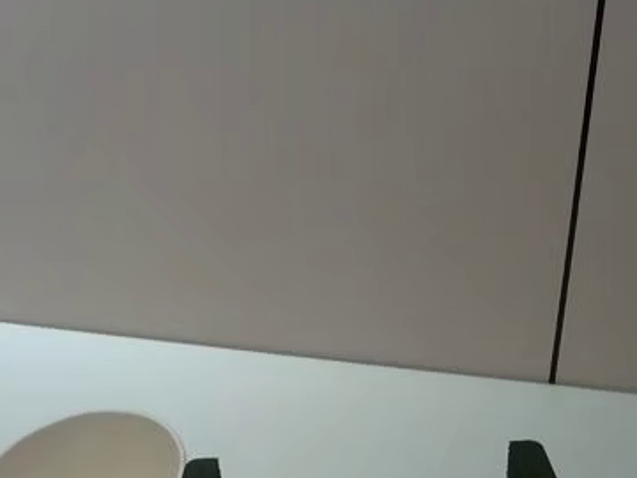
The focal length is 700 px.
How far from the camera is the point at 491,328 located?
51.0cm

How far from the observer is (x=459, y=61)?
0.431 m

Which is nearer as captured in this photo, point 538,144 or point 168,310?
point 538,144

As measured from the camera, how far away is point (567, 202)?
0.453 m

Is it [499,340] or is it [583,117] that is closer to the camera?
[583,117]

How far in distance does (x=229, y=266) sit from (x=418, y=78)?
207 millimetres

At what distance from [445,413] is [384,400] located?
0.148 ft

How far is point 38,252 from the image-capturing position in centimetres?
58.4

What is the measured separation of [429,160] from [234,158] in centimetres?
13.8

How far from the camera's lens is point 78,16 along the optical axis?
0.482m

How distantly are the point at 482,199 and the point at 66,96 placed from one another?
0.999 ft

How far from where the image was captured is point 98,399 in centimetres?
53.0

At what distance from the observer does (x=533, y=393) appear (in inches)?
19.96

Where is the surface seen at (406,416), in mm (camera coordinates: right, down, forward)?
(63, 128, 495)

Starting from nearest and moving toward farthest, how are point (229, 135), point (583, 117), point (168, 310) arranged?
point (583, 117) < point (229, 135) < point (168, 310)

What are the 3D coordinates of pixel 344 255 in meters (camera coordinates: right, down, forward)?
(0.019, 0.013, 0.513)

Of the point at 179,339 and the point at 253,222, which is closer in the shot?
the point at 253,222

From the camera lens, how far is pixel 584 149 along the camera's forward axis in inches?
17.22

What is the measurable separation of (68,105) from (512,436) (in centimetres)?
39.5

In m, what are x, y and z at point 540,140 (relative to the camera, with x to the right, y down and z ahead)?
(0.141, -0.062, 0.440)

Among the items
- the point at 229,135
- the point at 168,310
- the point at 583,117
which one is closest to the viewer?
the point at 583,117

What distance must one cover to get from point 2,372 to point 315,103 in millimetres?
332

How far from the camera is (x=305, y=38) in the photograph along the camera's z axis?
45.0 centimetres
